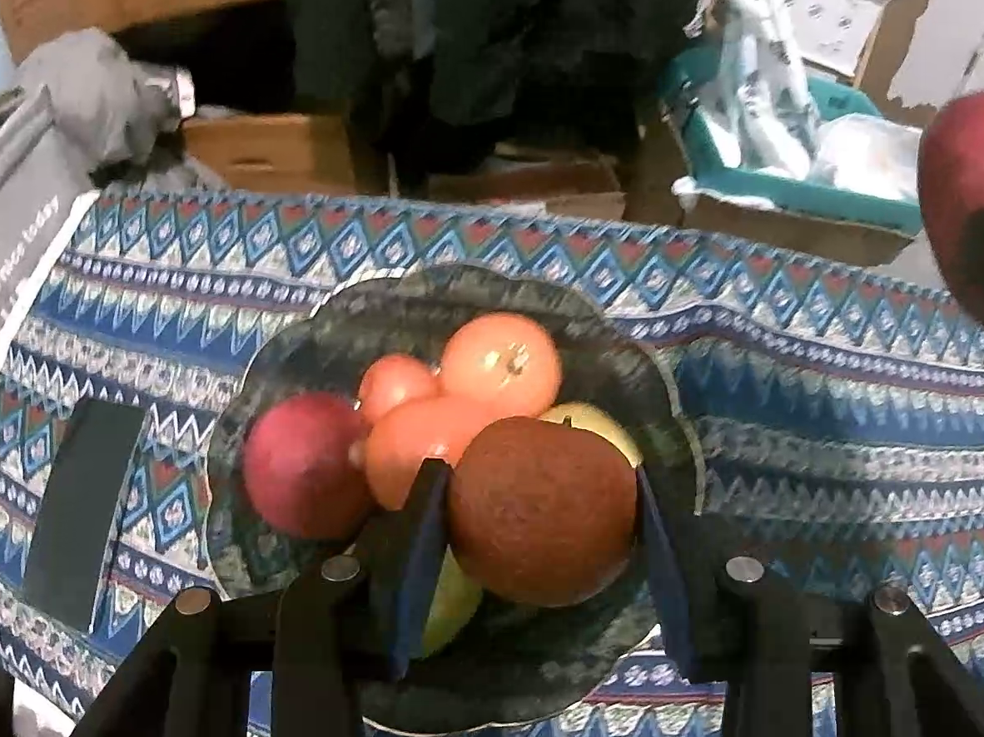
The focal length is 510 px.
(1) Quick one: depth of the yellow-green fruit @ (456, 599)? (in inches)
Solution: Roughly 7.5 inches.
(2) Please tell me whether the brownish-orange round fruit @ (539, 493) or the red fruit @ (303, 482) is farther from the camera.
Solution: The red fruit, it's more distant.
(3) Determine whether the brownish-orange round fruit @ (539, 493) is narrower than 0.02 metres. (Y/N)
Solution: N
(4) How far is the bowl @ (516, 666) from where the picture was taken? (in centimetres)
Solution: That's 21.3 centimetres.
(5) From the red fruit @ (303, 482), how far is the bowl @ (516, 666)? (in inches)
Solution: Roughly 5.3 inches.
